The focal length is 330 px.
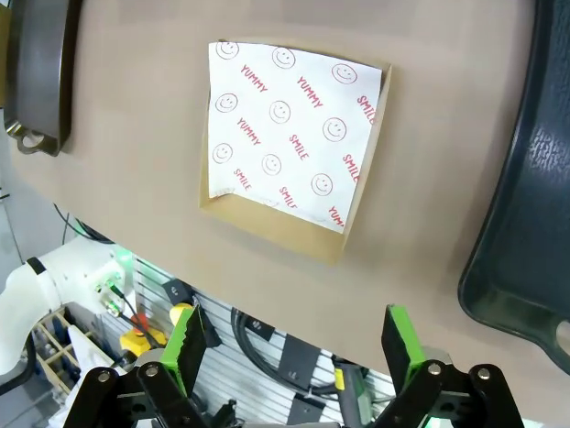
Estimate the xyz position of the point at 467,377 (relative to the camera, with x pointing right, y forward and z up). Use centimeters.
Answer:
(5.8, 8.5, -5.1)

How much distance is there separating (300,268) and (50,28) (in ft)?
1.644

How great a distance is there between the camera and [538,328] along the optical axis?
0.615 feet

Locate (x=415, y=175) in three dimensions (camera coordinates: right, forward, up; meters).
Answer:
(0.093, 0.224, 0.028)

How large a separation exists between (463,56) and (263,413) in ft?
2.333

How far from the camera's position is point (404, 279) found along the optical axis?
0.823 feet

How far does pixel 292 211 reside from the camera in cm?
27.7

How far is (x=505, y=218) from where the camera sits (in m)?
0.194

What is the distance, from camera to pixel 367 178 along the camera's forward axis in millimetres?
236

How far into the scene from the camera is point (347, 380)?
445 millimetres

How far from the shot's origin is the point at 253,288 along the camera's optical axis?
1.062ft

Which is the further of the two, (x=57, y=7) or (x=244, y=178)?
(x=57, y=7)

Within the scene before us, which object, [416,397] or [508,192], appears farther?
[508,192]

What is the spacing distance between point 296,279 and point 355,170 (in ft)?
0.377

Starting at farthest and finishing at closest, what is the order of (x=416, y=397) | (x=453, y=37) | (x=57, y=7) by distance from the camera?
(x=57, y=7)
(x=453, y=37)
(x=416, y=397)

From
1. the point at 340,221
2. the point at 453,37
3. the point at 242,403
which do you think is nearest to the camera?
the point at 453,37

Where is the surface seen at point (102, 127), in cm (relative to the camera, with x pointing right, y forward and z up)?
(-22.5, 35.9, 10.8)

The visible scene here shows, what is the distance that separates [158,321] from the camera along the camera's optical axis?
2.144 feet

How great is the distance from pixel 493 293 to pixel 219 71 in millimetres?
262

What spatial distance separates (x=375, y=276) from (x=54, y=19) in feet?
1.800

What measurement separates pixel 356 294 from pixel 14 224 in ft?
13.349

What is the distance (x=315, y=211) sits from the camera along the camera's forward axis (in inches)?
10.53

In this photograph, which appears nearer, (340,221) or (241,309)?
(340,221)
